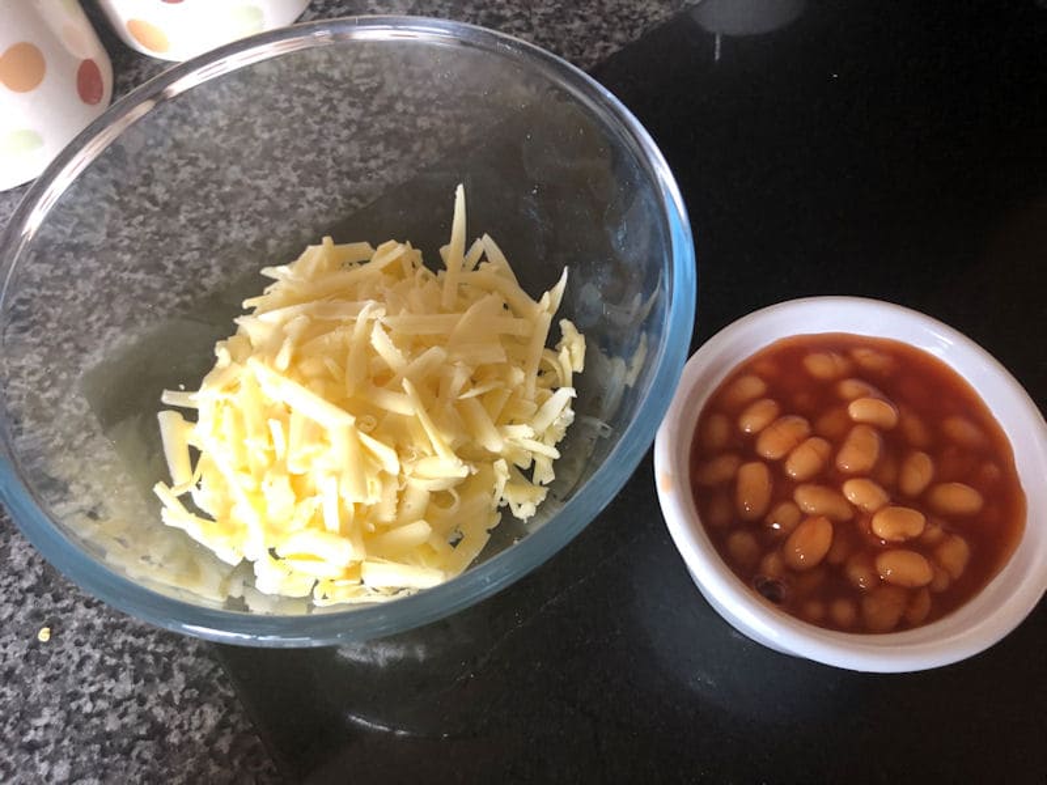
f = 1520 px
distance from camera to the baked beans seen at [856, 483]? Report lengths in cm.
~38.2 cm
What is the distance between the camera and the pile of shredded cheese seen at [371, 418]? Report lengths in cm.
~37.6 cm
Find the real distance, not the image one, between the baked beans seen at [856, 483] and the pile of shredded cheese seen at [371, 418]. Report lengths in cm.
~12.3 cm
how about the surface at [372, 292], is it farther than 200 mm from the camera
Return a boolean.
true
